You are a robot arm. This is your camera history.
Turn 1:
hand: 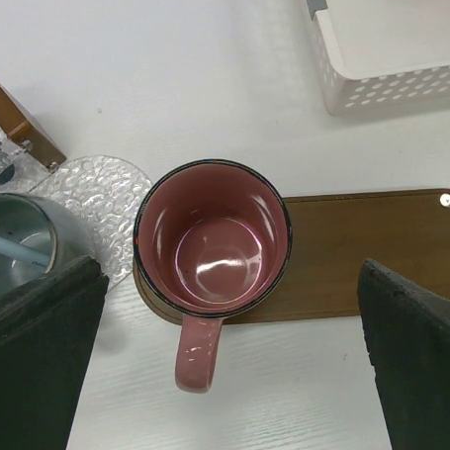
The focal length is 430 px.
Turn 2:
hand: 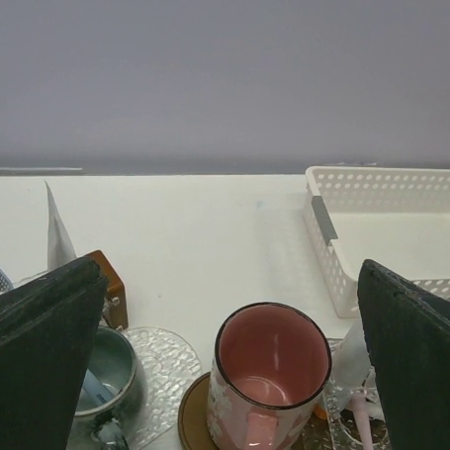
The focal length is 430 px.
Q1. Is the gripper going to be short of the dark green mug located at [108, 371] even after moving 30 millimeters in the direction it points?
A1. yep

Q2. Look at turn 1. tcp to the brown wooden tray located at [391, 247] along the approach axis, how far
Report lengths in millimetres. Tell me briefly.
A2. About 124 millimeters, forward only.

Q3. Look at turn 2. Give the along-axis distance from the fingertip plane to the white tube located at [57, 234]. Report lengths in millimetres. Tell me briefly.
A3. About 127 millimeters along the axis.

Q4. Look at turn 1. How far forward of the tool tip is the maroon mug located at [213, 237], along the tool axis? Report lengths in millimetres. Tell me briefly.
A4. The maroon mug located at [213, 237]: 125 millimeters.

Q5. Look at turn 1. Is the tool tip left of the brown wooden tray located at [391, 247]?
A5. yep

